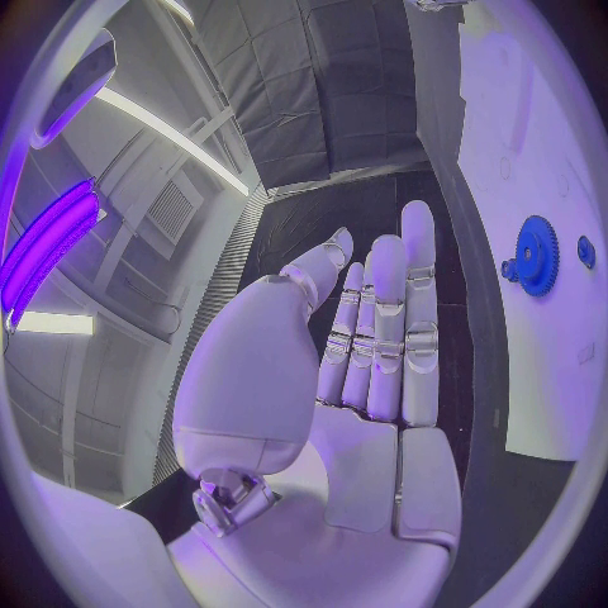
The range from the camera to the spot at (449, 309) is 58.8 cm.
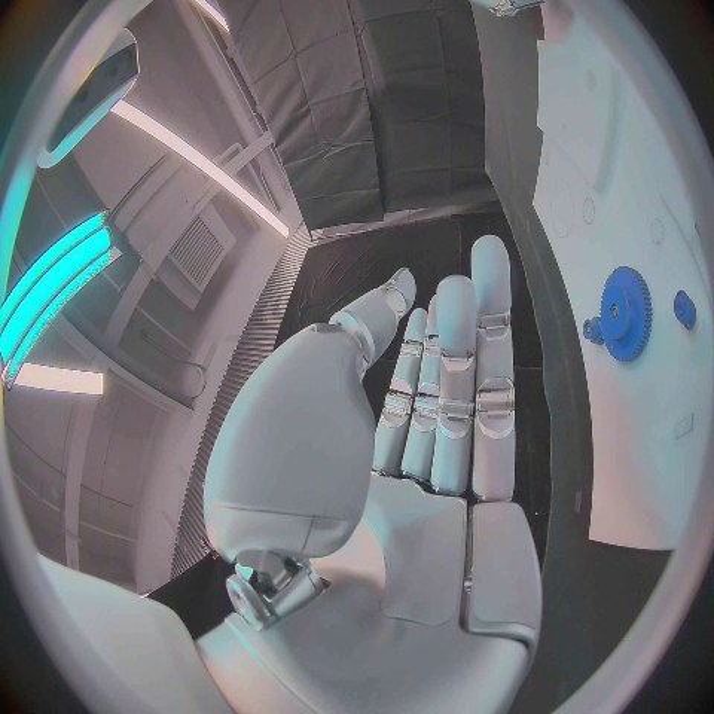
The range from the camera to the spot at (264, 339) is 119.8 cm.
